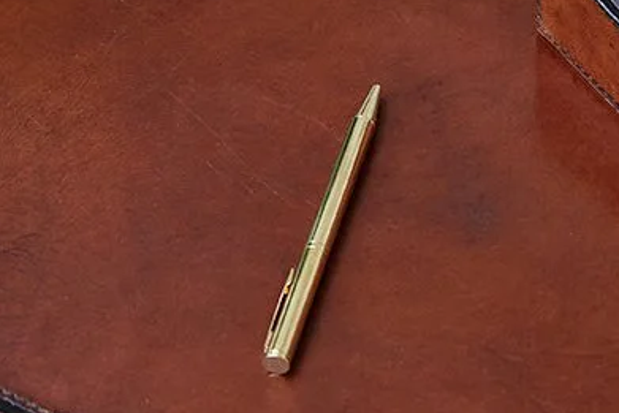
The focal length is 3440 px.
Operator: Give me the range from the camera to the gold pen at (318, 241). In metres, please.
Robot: 1.21 m
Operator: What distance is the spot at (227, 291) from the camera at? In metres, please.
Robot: 1.21 m
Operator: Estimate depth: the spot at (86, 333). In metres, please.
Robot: 1.20 m
